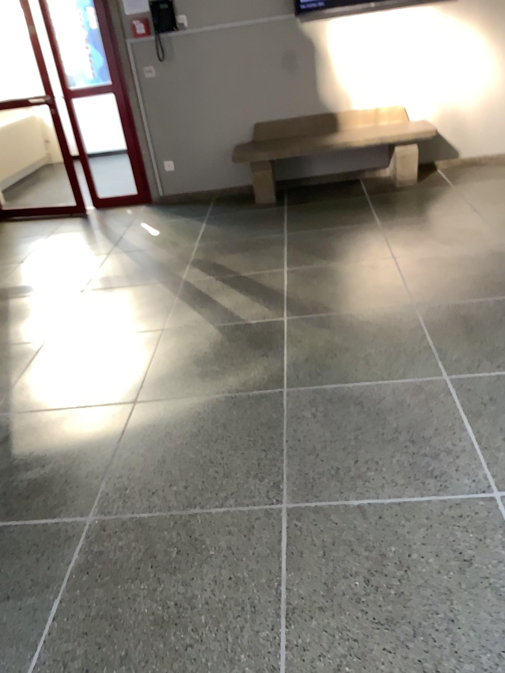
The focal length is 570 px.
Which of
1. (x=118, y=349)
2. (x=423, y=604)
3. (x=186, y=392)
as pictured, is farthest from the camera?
(x=118, y=349)

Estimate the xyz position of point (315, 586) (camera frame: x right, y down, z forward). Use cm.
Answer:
(18, 72, 163)

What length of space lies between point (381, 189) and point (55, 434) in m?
3.52

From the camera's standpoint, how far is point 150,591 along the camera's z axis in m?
1.70

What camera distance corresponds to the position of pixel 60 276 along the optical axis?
13.5 feet

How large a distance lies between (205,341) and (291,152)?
95.1 inches

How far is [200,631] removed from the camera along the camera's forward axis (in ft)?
5.12

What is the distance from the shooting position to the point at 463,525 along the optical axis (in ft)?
5.72

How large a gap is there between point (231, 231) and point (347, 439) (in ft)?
8.78

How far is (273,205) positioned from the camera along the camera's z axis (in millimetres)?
4934

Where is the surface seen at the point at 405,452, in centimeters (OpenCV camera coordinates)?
(55, 43, 206)

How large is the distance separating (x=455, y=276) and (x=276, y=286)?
1.04 meters

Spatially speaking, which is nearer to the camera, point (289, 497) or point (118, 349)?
point (289, 497)

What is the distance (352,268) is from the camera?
3.54m

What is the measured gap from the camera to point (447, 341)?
2.65 metres

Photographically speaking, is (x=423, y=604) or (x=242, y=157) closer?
(x=423, y=604)

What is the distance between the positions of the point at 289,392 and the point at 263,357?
33cm

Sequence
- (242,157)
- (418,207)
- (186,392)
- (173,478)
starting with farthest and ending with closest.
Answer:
(242,157) > (418,207) > (186,392) > (173,478)

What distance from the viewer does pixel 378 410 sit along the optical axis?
2.30 m

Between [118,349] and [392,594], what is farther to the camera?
[118,349]

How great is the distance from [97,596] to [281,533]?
590 mm

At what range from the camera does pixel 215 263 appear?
3947 millimetres

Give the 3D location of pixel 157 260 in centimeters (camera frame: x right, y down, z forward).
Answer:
(-70, -54, 415)
